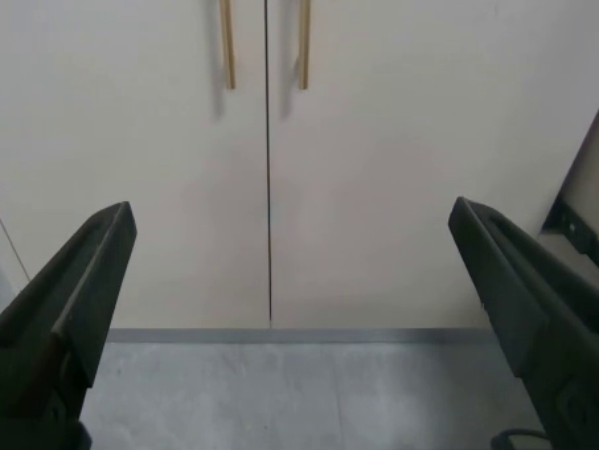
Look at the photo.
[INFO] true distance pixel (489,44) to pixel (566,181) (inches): 10
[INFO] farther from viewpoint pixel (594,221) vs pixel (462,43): pixel (594,221)
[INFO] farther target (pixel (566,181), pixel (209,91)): pixel (566,181)
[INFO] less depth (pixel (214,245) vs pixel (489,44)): pixel (489,44)
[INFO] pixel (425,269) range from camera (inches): 28
